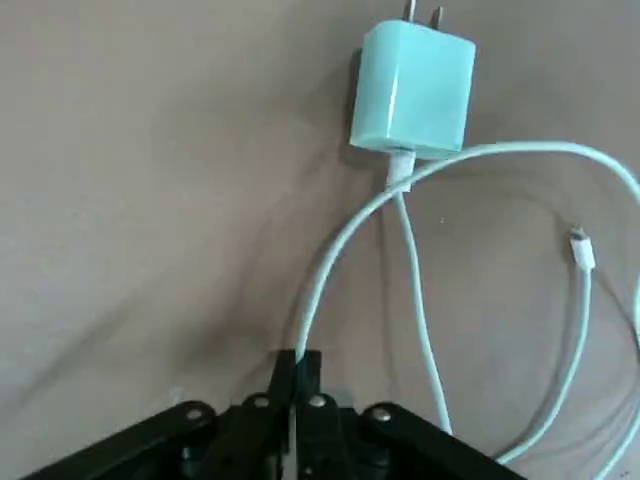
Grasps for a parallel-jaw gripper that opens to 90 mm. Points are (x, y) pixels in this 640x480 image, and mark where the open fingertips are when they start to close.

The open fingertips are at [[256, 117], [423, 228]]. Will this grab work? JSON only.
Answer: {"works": false, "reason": "misses"}

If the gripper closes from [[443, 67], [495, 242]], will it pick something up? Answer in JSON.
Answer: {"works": false, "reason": "finger_hits_object"}

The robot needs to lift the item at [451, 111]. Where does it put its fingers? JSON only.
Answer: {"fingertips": [[371, 5], [438, 195]]}

